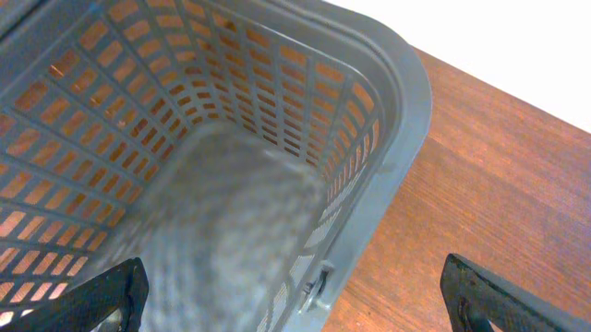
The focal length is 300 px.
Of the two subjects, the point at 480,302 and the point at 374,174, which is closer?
the point at 480,302

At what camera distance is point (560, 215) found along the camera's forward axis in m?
0.432

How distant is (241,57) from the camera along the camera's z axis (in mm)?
308

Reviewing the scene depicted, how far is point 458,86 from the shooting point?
512 mm

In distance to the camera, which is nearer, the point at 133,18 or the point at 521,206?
the point at 133,18

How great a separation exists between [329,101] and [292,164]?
6.89 inches

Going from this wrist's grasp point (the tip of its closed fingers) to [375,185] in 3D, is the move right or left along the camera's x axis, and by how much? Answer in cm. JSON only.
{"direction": "right", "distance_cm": 4.4}

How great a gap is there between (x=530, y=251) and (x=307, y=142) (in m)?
0.350

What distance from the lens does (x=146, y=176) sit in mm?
424

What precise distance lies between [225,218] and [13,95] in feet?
0.852

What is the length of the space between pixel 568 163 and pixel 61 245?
0.708 meters

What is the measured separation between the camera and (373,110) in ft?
0.746

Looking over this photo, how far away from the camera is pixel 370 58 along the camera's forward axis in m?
0.214

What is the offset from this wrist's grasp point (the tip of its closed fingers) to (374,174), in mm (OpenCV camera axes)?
(44, -29, 72)

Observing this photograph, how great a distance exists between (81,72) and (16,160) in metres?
0.092

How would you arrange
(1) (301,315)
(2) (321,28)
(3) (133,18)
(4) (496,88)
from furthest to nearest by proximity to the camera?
1. (4) (496,88)
2. (3) (133,18)
3. (2) (321,28)
4. (1) (301,315)

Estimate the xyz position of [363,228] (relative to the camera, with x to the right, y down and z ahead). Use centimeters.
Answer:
(3.5, 3.2, 15.7)

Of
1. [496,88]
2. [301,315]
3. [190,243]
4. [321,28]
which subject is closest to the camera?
[301,315]

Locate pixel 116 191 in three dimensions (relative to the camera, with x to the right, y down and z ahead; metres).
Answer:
(-0.233, 0.032, 0.385)

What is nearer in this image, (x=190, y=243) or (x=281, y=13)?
(x=281, y=13)

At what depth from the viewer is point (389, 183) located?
165 mm

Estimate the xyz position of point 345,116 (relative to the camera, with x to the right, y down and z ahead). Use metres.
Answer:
(0.050, -0.052, 0.308)

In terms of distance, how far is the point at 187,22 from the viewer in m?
0.310

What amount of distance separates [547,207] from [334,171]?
1.102ft

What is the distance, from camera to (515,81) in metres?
0.487

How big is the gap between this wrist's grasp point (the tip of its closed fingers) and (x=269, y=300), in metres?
0.320

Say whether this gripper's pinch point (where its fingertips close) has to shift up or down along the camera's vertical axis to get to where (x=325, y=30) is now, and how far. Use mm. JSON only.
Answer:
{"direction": "up", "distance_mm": 135}
